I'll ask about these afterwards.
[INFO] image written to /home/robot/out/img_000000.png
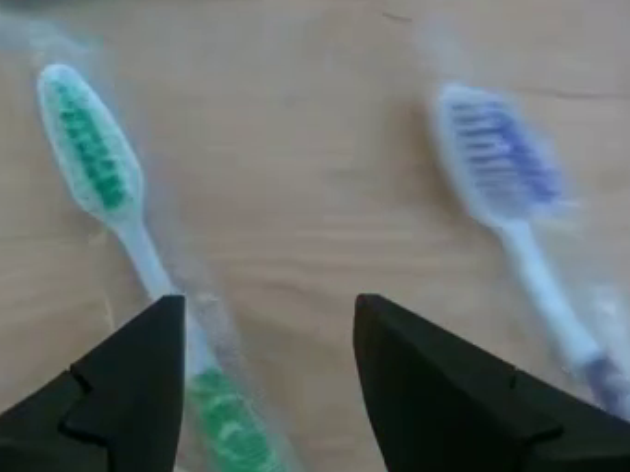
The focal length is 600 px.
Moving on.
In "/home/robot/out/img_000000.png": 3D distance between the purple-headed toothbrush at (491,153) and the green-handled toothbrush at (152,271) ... 7.7 centimetres
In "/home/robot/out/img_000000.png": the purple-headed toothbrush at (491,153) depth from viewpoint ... 13.7 centimetres
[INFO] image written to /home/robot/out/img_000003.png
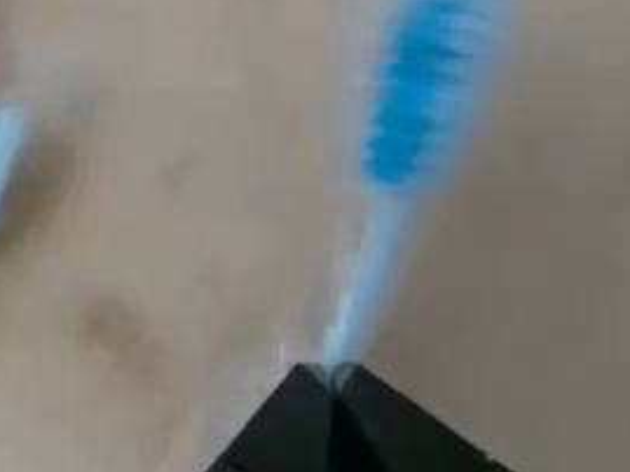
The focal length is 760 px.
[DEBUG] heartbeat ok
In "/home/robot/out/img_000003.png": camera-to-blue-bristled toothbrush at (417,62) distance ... 12.8 centimetres
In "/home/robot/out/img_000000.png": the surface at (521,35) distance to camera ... 14.0 centimetres
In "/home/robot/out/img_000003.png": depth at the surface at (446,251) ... 12.8 centimetres
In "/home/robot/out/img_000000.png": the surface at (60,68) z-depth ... 11.4 centimetres
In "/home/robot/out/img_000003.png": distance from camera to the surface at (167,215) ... 14.4 centimetres
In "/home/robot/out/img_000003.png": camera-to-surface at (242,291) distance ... 14.0 centimetres
